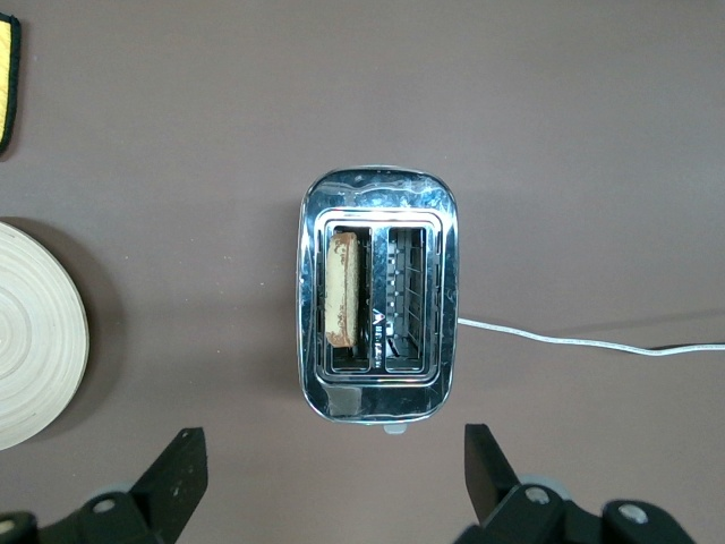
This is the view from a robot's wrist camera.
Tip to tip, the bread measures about 100 millimetres.
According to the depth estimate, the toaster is 415 millimetres from the camera.
